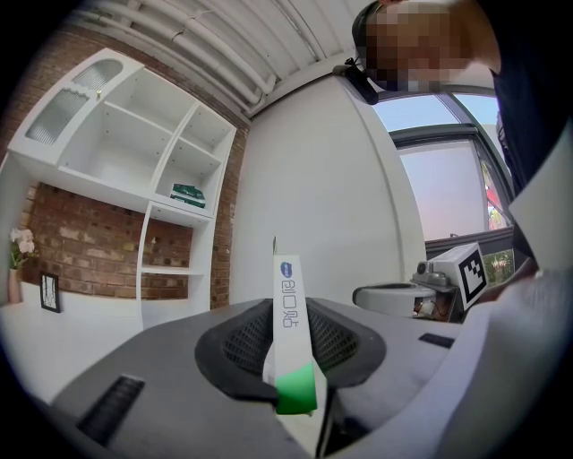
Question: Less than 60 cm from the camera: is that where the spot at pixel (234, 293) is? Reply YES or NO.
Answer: NO

